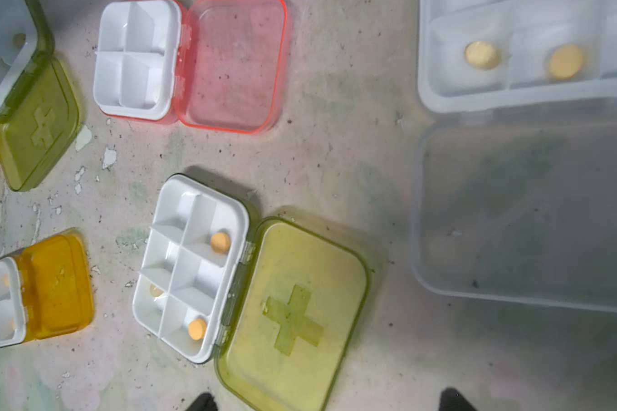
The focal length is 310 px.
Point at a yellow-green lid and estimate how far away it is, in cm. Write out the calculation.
Pixel: (306, 284)
Opposite edges: (256, 409), (320, 237)
Size in the image = √((320 - 256)² + (409 - 237)²) = 184 px
Physical size ≈ 10.4 cm
Distance = focal length × physical size / size in the image = 310 × 10.4 / 184 = 17.5 cm
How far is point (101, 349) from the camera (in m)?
0.234
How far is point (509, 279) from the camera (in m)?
0.133
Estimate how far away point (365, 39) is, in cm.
15.6
